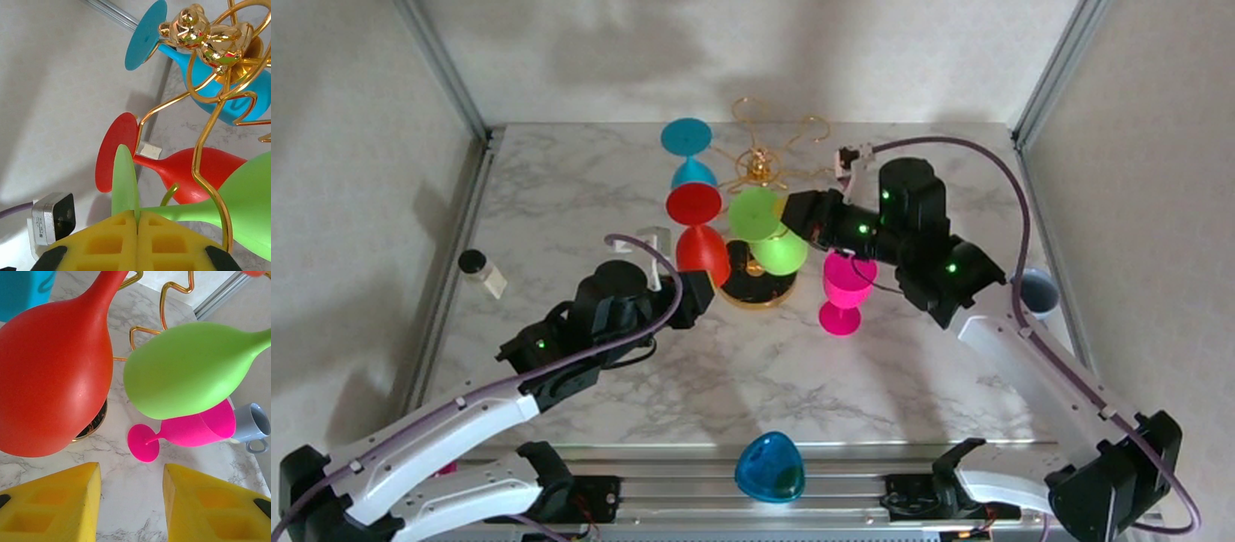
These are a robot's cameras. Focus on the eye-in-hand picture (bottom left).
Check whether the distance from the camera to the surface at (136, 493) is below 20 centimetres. no
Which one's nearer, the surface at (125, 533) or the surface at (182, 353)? surface at (182, 353)
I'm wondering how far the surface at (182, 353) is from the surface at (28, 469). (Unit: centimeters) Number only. 24.7
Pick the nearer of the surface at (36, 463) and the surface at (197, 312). surface at (36, 463)
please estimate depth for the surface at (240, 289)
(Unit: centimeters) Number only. 74.2
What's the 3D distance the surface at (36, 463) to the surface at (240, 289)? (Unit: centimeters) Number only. 81.1
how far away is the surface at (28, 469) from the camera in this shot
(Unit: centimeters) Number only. 28.6
